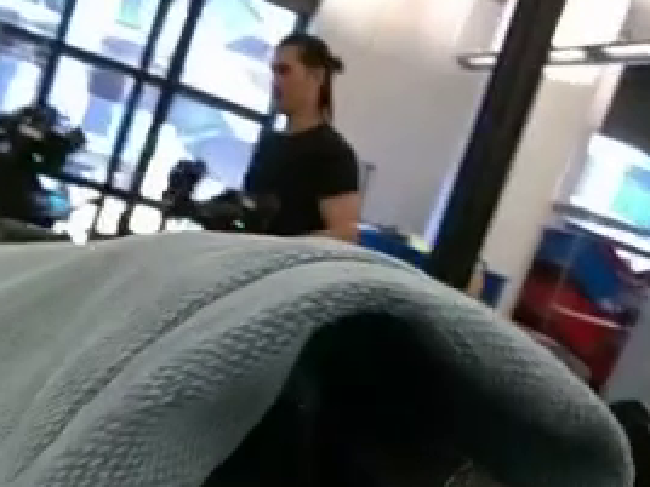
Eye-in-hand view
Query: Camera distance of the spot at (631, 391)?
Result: ~2749 mm
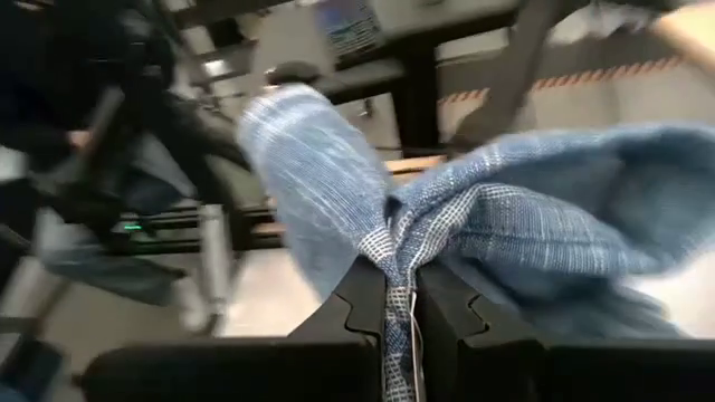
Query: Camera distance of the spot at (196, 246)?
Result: ~586 mm
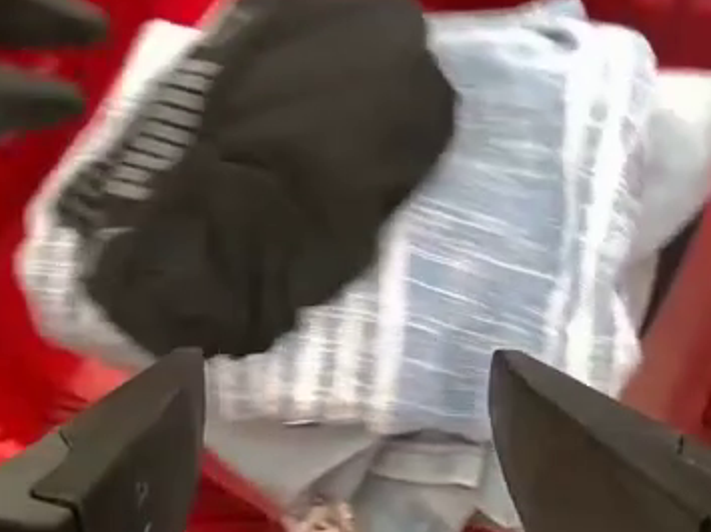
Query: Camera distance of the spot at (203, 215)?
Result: ~252 mm
